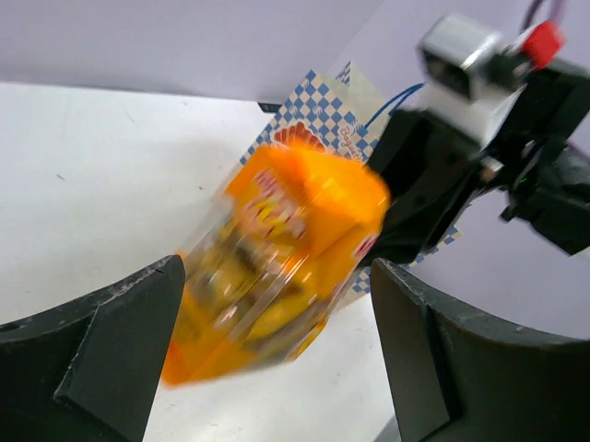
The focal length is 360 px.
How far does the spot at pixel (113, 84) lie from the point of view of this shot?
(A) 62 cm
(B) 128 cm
(A)
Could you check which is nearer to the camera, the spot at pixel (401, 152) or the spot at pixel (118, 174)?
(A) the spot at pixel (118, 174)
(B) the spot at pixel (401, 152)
(B)
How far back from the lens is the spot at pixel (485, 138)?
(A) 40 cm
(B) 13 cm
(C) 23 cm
(C)
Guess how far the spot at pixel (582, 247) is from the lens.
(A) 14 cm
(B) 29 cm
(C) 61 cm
(B)
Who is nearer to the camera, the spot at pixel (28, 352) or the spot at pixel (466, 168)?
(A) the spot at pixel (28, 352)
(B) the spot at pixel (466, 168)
(A)
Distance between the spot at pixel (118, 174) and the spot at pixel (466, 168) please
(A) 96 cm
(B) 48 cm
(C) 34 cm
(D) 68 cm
(B)
